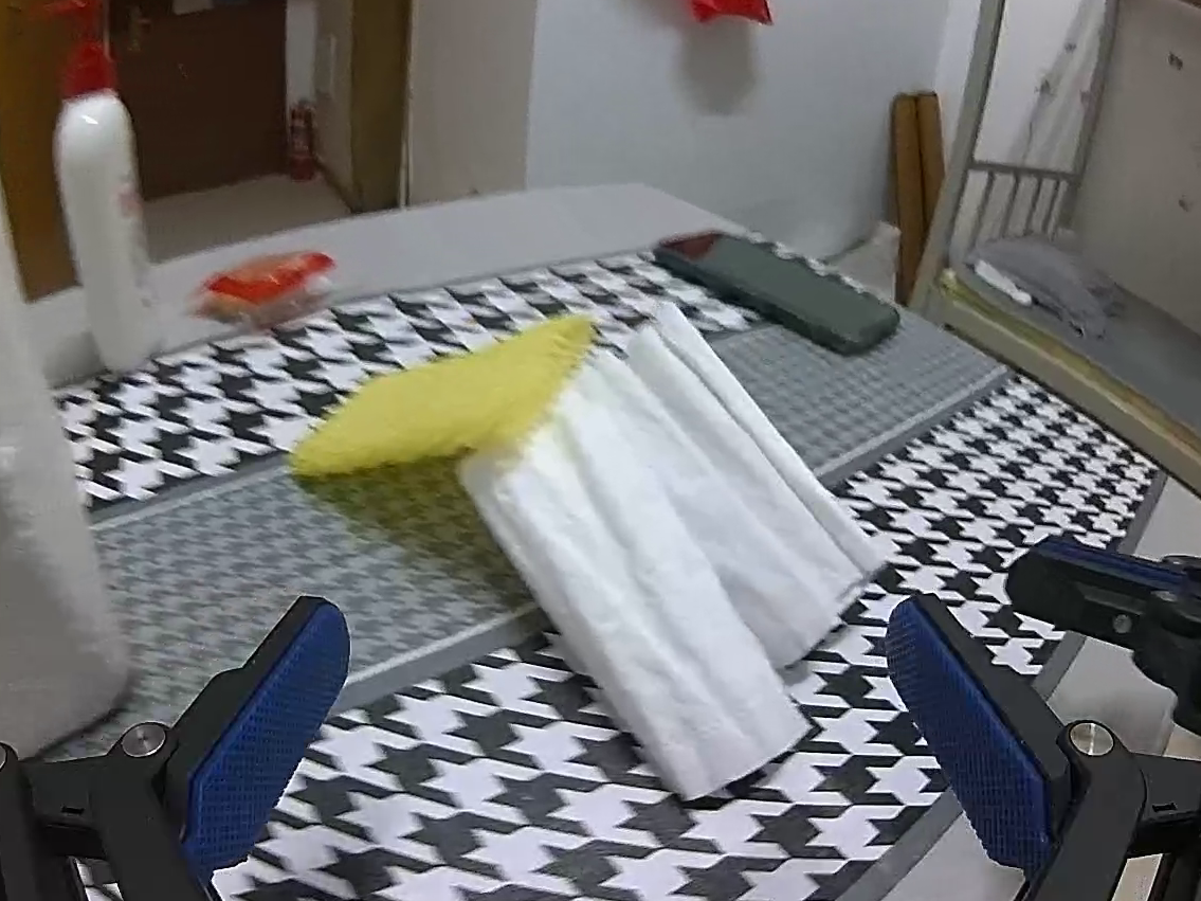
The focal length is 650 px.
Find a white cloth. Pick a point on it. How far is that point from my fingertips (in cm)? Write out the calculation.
Where the fingertips would meet: pixel (614, 580), depth: about 13.1 cm
White cloth: pixel (654, 525), depth: about 18.4 cm
Forward = object depth - fingertip depth = 18.4 - 13.1 = 5.3 cm
Right of the fingertips: about 1.1 cm
Down from the fingertips: about -0.2 cm
Total distance = sqrt(forward^2 + right^2 + down^2) = sqrt(5.3^2 + 1.1^2 + (-0.2)^2) = 5.4 cm
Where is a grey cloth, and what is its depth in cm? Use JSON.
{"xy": [1066, 287], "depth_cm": 126.0}
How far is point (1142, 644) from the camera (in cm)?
11.4
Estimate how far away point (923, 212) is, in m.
2.061
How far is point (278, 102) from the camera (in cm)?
302.9
